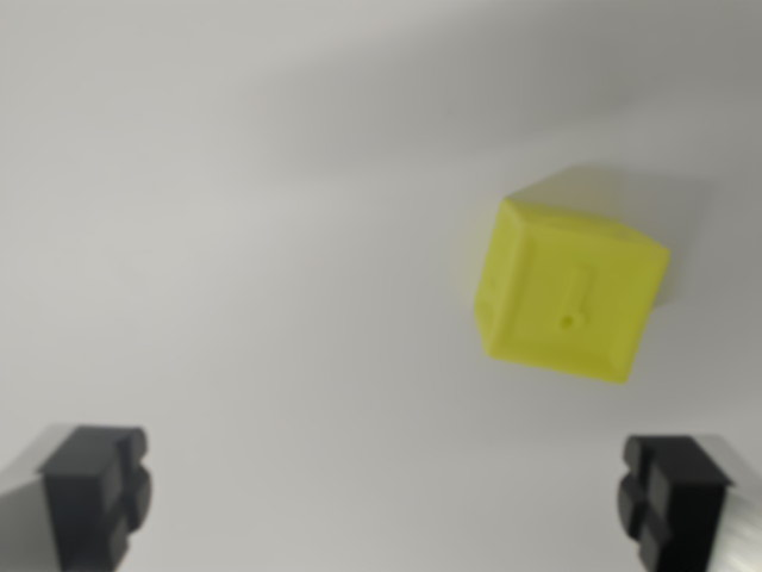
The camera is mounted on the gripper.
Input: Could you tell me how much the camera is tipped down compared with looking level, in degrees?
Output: 72
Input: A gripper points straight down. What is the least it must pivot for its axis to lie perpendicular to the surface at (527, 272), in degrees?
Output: 4
